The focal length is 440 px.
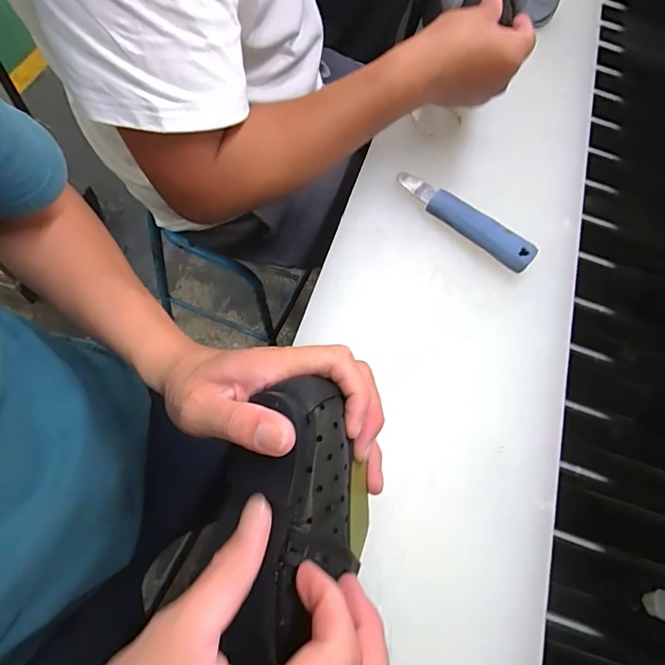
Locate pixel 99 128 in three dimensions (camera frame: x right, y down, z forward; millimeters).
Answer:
(-279, -245, 528)

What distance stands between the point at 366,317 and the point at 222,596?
10.92 inches

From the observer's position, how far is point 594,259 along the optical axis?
0.521 m

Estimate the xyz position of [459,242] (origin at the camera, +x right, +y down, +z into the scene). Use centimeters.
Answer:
(12.5, -8.9, 43.4)

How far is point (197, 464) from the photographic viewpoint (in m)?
0.446

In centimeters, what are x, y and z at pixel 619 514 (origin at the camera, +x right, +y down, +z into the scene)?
(38.2, 24.2, 58.4)

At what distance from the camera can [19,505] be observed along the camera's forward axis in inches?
11.54

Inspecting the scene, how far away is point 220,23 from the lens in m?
0.310

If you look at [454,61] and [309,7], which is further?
[309,7]

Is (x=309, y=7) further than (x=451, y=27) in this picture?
Yes

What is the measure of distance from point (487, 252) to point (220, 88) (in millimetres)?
278

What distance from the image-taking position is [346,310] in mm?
429

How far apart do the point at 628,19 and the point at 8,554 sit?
108.9cm

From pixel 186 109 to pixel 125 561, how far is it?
372mm

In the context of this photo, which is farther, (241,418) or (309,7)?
(309,7)

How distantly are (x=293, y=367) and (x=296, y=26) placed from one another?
16.29 inches

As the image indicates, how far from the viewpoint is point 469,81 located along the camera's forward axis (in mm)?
397

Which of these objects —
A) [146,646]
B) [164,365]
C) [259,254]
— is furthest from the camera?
[259,254]

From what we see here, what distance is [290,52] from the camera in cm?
49.3

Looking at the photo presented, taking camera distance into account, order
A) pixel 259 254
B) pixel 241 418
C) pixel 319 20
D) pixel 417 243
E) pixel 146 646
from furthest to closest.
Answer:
pixel 259 254 → pixel 319 20 → pixel 417 243 → pixel 241 418 → pixel 146 646

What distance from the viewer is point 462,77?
0.393 metres

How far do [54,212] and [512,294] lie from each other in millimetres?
407

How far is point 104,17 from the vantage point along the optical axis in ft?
0.924
